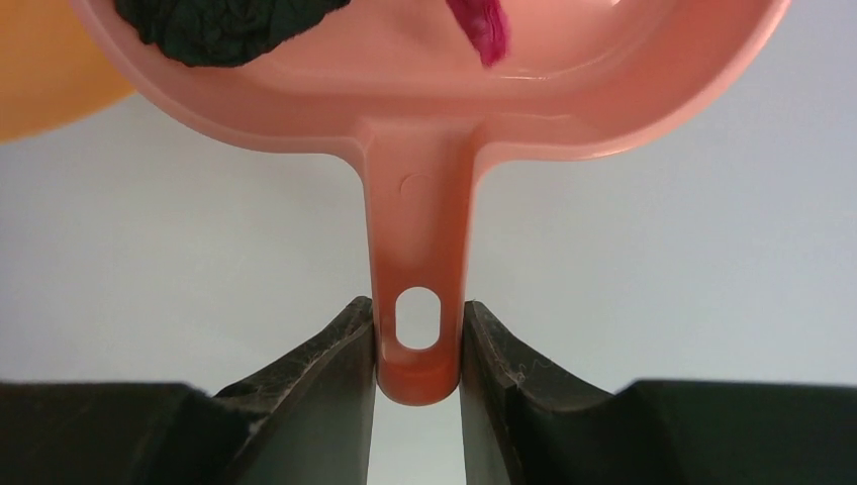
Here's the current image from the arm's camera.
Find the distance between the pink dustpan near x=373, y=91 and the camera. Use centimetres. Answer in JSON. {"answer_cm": 11}
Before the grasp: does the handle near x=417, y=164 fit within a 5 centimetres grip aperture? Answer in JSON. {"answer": true}
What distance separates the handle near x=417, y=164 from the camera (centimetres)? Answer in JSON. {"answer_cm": 10}
